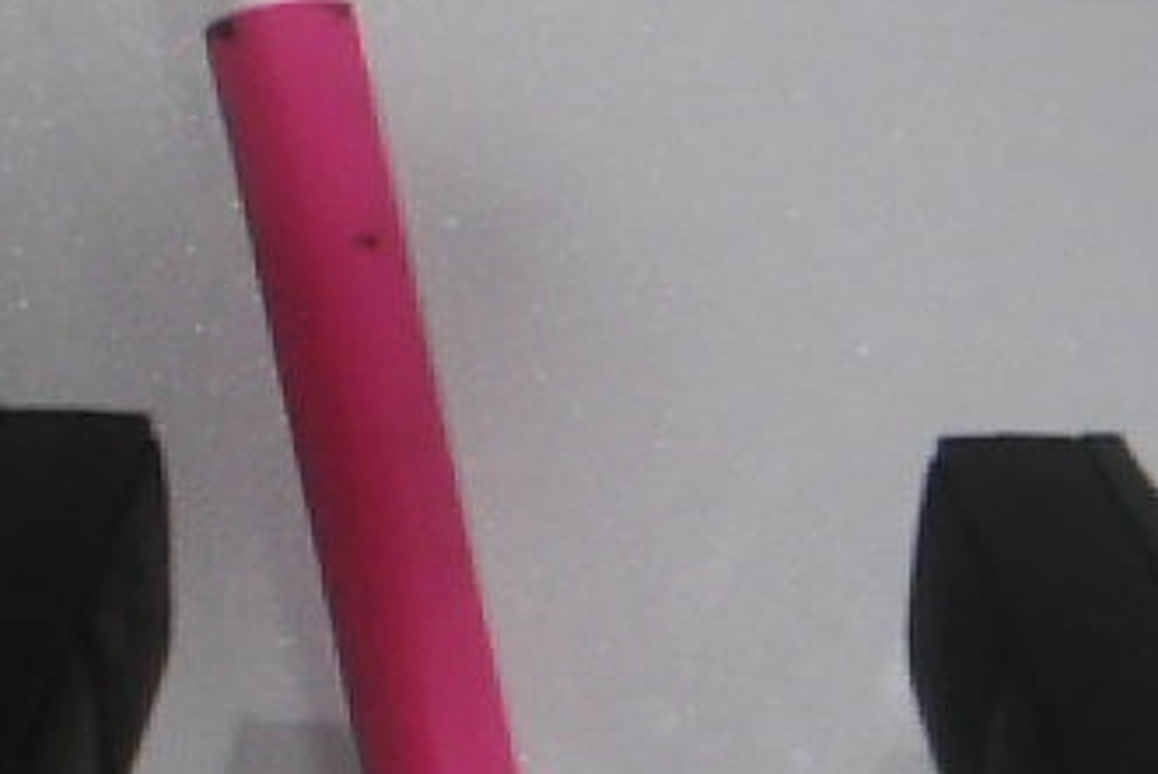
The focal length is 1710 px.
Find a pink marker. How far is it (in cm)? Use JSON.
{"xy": [362, 394], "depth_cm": 16.7}
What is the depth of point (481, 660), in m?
0.170
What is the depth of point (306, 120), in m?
0.167
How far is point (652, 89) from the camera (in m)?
0.188
